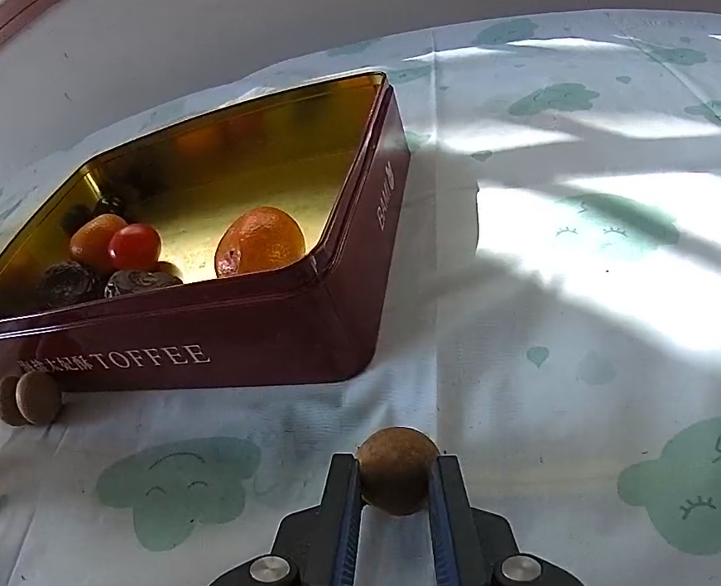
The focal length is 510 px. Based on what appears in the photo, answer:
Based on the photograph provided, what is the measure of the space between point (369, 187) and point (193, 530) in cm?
14.0

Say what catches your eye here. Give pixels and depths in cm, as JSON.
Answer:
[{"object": "tin", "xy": [199, 352], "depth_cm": 17.6}, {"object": "small brown round fruit", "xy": [394, 468], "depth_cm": 11.7}]

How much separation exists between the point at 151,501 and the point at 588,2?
2.212ft

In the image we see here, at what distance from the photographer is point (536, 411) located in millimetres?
144

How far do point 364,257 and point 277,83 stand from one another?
36.8 centimetres

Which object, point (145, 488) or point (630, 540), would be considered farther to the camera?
point (145, 488)

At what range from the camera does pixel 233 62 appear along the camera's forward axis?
0.657m

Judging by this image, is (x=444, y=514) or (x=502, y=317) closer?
(x=444, y=514)

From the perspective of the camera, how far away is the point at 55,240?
1.000ft

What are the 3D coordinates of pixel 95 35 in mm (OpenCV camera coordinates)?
(-411, -406, 640)

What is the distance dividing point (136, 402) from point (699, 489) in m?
0.209

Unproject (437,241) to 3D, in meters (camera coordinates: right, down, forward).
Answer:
(0.033, -0.023, 0.219)

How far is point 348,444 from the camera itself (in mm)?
156

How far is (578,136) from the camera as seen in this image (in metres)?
0.257

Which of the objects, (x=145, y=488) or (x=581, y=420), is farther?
(x=145, y=488)

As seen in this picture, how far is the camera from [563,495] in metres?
0.122

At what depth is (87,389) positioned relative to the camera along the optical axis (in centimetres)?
21.1

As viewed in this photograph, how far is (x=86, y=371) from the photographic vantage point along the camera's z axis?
7.89 inches
